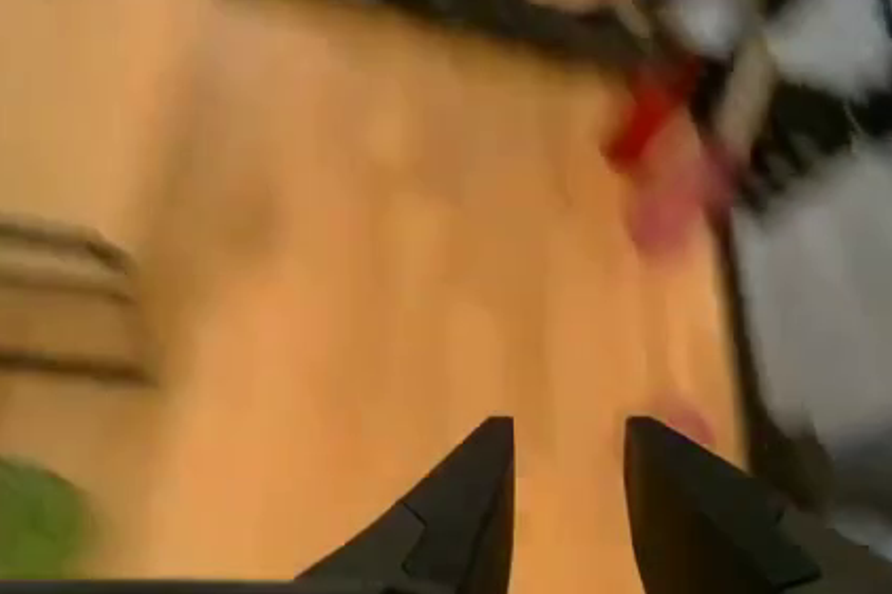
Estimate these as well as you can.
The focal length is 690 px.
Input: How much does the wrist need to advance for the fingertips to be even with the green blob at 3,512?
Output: 17.8 cm
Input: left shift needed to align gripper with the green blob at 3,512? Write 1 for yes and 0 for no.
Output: 1
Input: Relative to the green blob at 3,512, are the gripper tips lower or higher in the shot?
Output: higher
